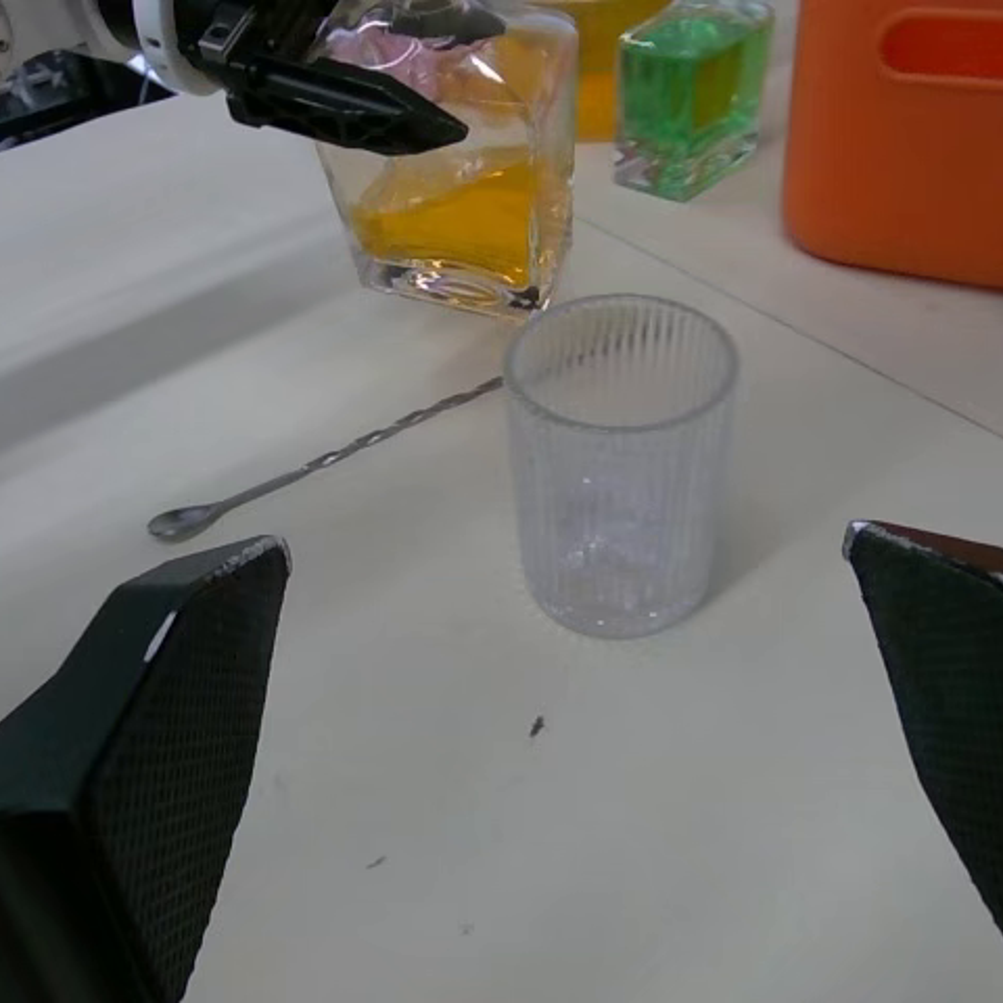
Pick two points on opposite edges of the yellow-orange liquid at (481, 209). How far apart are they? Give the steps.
Real span: about 8.4 cm
Edge pixels: (370, 186), (562, 227)
Span in the image = sqrt((562 - 370)^2 + (227 - 186)^2) = 196 px
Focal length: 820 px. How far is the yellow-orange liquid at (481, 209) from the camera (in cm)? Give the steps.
Distance from the camera = focal length * real span / span in the image = 820 * 8.4 / 196 = 35.1 cm
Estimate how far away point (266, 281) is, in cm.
46.6
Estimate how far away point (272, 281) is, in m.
0.465
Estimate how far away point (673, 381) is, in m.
0.262
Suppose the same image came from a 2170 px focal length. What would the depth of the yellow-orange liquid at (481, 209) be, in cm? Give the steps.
Distance from the camera = focal length * real span / span in the image = 2170 * 8.4 / 196 = 93.0 cm
